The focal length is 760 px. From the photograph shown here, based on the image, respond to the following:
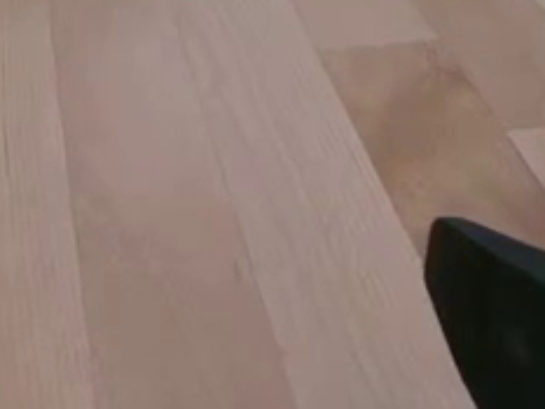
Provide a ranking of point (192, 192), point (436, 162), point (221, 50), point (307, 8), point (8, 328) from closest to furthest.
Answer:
point (8, 328)
point (192, 192)
point (436, 162)
point (221, 50)
point (307, 8)

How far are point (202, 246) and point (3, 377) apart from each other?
65 mm

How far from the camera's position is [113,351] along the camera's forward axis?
0.624 feet

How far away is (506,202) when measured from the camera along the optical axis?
0.244m

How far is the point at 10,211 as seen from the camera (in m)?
0.212

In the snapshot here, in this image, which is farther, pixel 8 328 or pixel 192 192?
pixel 192 192

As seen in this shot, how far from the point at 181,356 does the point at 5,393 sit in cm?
4.4

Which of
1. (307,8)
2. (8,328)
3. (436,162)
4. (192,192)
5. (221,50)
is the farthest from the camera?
(307,8)

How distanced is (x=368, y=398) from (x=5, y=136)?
130 mm

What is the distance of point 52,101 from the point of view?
0.798 feet

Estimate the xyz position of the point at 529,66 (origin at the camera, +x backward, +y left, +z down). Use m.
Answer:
(-0.288, -0.089, -0.050)

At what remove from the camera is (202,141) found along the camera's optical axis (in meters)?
0.241

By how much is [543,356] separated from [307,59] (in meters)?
0.195

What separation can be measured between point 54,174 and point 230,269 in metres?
0.061

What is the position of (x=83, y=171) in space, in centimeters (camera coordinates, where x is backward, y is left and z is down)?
(-22.6, 5.7, -1.0)

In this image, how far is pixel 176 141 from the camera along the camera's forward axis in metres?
0.240

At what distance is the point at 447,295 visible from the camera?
0.111 m

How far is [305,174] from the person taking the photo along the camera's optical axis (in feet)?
0.783

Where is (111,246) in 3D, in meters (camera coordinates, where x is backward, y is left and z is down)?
(-0.210, 0.045, 0.012)

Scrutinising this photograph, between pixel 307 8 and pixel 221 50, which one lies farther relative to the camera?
pixel 307 8

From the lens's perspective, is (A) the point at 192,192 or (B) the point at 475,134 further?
(B) the point at 475,134

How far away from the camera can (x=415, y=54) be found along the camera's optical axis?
284mm

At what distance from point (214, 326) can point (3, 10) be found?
153mm
